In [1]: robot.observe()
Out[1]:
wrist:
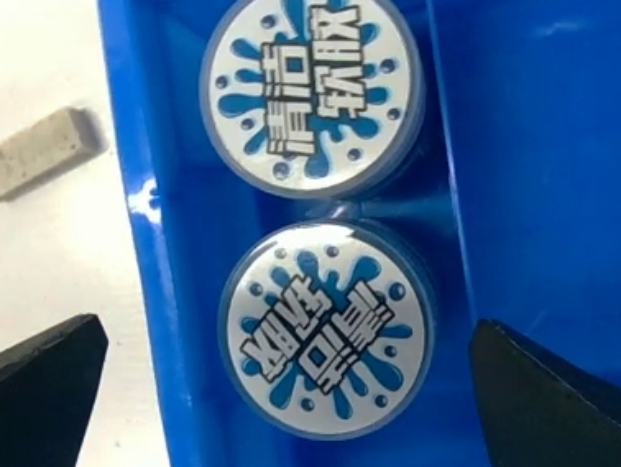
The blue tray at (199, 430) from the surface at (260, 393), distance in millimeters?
about 20 mm

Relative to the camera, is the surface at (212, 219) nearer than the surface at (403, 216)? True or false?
true

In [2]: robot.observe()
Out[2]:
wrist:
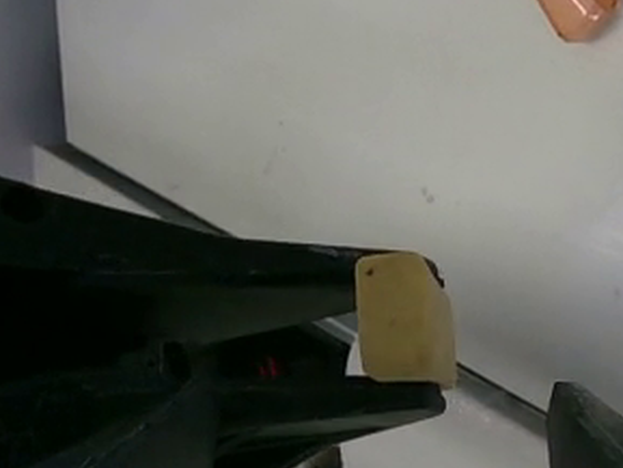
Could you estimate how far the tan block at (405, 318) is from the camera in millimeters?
about 158 mm

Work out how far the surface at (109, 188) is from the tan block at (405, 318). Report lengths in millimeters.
about 545 mm

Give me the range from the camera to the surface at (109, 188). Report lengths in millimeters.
about 674 mm

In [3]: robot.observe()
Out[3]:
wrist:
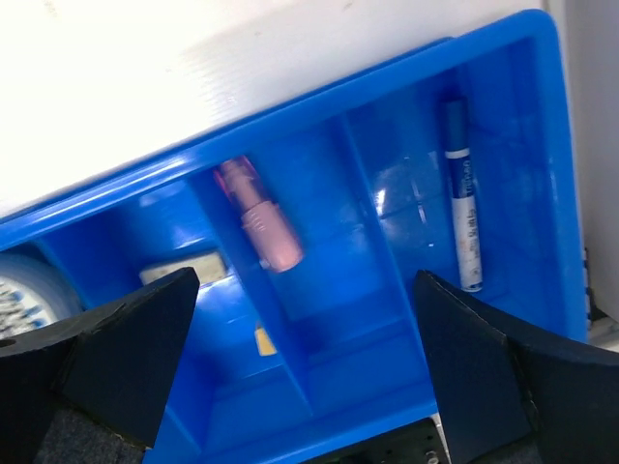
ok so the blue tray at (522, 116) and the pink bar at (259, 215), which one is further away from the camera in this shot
the pink bar

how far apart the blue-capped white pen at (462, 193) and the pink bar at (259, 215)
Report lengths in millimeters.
about 133 mm

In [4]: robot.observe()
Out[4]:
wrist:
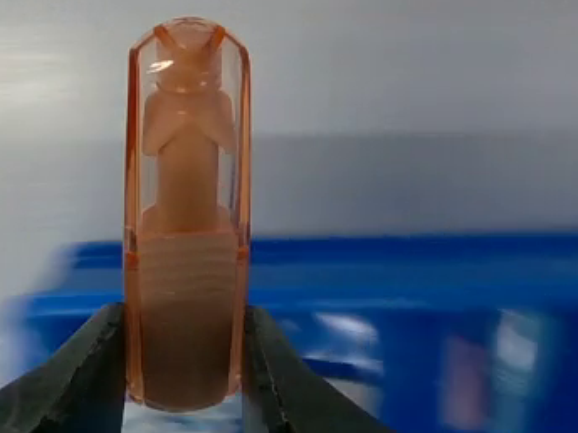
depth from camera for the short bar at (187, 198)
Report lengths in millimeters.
about 120 mm

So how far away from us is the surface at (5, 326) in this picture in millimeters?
about 310 mm

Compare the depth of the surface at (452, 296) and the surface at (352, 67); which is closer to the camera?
the surface at (452, 296)

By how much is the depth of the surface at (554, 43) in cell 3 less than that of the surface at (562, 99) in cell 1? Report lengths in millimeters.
77 mm

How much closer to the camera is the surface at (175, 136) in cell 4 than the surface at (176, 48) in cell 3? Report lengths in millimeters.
101 mm

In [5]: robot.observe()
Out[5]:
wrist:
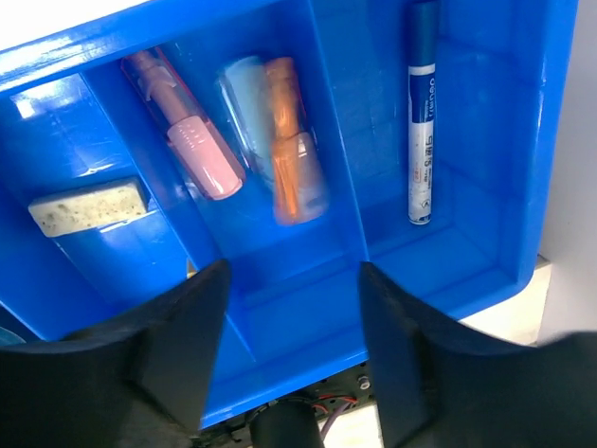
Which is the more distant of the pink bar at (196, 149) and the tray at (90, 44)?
the pink bar

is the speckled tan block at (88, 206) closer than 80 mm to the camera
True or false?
false

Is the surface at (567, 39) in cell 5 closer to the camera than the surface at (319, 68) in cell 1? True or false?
true

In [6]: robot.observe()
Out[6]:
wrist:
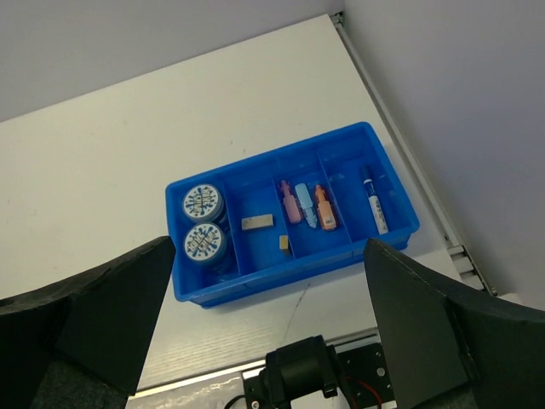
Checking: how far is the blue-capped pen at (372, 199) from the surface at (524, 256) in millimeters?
about 213 mm

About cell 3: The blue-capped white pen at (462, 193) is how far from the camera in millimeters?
about 248 mm

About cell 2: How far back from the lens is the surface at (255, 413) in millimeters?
about 163 mm

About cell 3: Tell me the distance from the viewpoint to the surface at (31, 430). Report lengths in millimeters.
about 67 mm

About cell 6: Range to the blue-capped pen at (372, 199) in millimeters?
about 539 mm

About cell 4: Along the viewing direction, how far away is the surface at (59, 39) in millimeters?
about 285 mm

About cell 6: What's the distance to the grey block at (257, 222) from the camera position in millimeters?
about 563 mm

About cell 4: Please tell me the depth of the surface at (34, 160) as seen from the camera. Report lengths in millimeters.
about 295 mm

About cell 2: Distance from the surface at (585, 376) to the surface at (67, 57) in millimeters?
about 489 mm

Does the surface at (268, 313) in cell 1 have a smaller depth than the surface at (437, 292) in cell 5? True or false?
true

